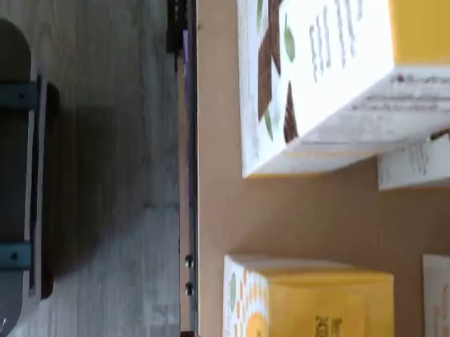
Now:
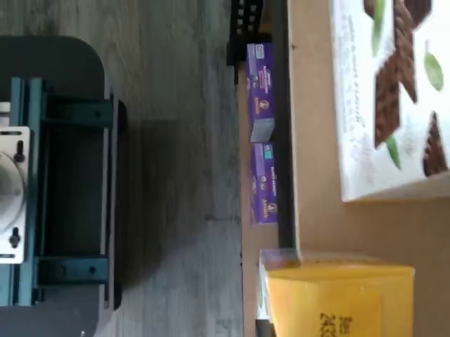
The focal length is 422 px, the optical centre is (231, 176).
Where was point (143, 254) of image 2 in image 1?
[78, 242]
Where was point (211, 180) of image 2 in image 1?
[150, 167]
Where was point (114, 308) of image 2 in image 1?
[43, 296]
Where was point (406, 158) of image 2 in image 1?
[275, 128]
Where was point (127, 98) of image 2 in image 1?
[61, 82]
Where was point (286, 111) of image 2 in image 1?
[194, 89]
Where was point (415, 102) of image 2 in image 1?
[279, 74]
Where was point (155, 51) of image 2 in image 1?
[92, 34]
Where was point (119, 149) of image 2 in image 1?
[53, 135]
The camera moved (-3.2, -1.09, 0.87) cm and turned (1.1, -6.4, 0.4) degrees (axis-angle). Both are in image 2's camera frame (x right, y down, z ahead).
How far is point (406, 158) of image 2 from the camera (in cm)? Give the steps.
In image 1: (275, 128)
Lens distortion: small
Without the rotation = (275, 128) rotated by (-1.1, 6.4, -0.4) degrees = (323, 135)
Shift in x = 323 - 406 = -83 px
Pixels from centre = 323 - 231 = 92 px
Depth = (focal length * move right - pixels from centre * move ahead) / shift = (422 * (-3.2) - 92 * 0.87) / (-83) = (-1350.4 - 80.04) / (-83) = -1430.44 / (-83) = 17.2 cm
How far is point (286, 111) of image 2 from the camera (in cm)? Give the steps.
In image 1: (194, 89)
Lens distortion: small
Without the rotation = (194, 89) rotated by (-1.1, 6.4, -0.4) degrees = (241, 98)
Shift in x = 241 - 286 = -45 px
Pixels from centre = 241 - 231 = 10 px
Depth = (focal length * move right - pixels from centre * move ahead) / shift = (422 * (-3.2) - 10 * 0.87) / (-45) = (-1350.4 - 8.7) / (-45) = -1359.1 / (-45) = 30.2 cm
